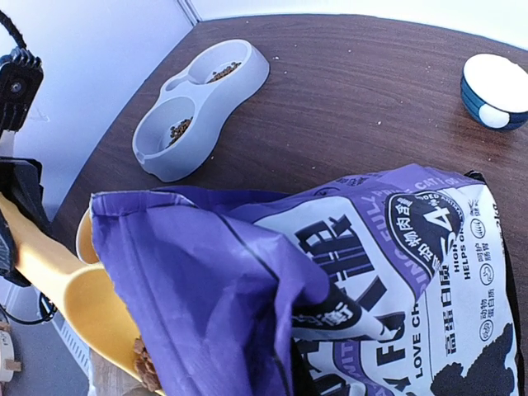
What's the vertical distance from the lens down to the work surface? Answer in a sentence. It's 11.9 in up.
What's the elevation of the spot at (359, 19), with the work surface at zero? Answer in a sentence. It's 0.0 in up.
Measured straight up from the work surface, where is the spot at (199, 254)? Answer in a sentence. It's 9.5 in up.
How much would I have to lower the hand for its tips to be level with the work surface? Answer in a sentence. The tips are 7.9 in up.
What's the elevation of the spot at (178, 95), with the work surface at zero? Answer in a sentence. It's 2.0 in up.
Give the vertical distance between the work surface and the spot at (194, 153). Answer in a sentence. Its height is 0.8 in.
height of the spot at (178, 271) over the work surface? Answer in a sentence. It's 9.6 in up.
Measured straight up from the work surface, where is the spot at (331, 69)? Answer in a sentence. It's 0.0 in up.
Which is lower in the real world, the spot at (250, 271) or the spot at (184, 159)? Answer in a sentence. It's the spot at (184, 159).
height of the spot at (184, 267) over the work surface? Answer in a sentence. It's 9.6 in up.
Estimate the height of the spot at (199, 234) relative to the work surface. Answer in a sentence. It's 9.4 in up.
